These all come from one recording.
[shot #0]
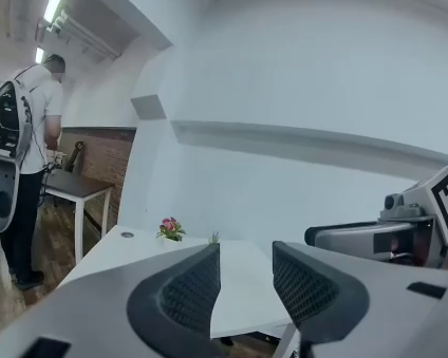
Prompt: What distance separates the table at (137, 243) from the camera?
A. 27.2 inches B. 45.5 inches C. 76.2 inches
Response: A. 27.2 inches

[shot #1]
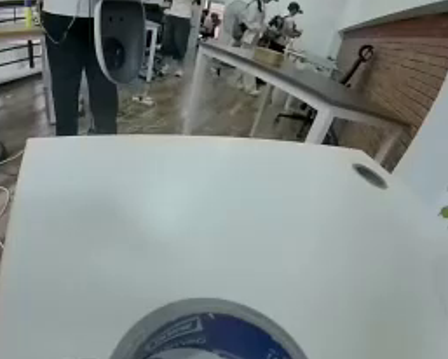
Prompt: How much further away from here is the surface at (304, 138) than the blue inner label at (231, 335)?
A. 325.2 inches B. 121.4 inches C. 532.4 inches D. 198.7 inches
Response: B. 121.4 inches

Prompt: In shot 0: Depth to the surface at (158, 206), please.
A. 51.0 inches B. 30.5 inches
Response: A. 51.0 inches

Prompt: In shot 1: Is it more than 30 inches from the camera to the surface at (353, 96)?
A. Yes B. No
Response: A. Yes

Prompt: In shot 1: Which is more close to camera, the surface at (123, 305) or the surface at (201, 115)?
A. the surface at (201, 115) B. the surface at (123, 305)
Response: B. the surface at (123, 305)

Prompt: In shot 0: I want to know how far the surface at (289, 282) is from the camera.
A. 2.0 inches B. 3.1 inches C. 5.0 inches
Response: B. 3.1 inches

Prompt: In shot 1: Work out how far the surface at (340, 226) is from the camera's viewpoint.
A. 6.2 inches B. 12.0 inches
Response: B. 12.0 inches

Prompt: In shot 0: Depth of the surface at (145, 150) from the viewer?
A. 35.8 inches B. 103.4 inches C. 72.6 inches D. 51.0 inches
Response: D. 51.0 inches

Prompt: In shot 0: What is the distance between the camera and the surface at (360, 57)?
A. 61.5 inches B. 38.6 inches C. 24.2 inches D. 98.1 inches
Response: C. 24.2 inches

